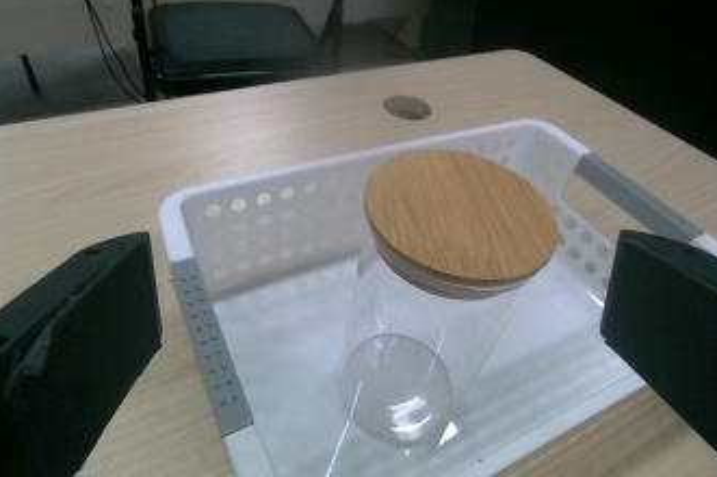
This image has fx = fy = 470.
The lid is approximately 6.3 cm in width.
The depth of the white basket is 27.0 cm.
The actual distance between the white basket near (261, 230) and the lid near (462, 222) is close to 14.1 cm.
